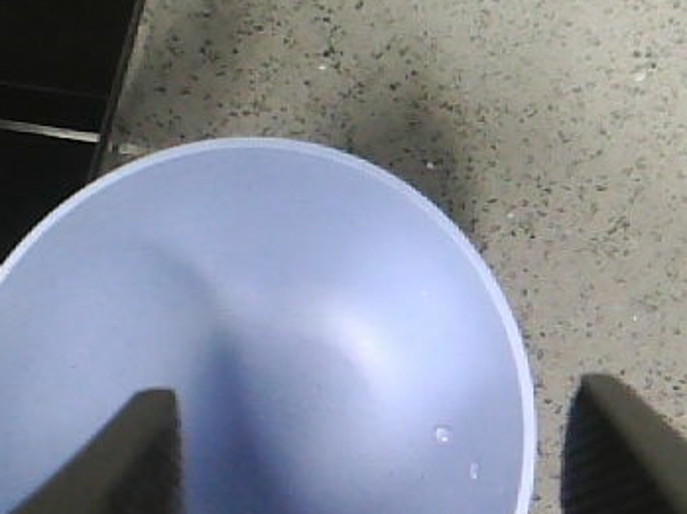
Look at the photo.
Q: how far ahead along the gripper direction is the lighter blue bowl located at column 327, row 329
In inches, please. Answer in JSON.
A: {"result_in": 6.7}
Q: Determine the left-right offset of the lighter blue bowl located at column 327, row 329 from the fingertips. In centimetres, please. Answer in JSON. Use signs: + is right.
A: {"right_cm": -1.5}
